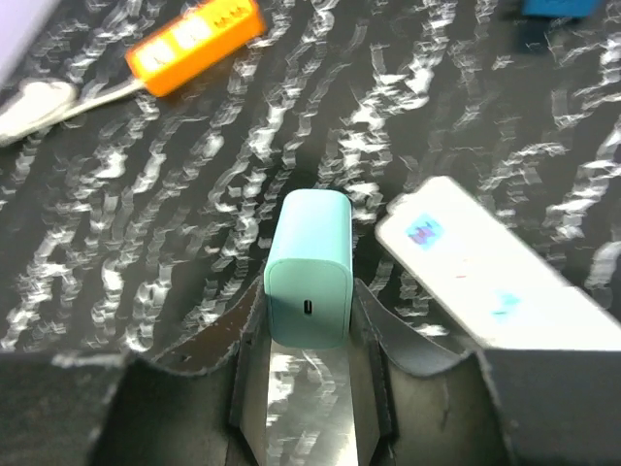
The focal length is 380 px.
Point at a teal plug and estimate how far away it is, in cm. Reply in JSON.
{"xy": [308, 282], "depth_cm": 11.7}
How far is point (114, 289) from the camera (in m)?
0.42
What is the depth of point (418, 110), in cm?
40.1
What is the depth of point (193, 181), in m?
0.43
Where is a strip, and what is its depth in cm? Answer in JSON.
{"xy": [495, 282], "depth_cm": 32.3}
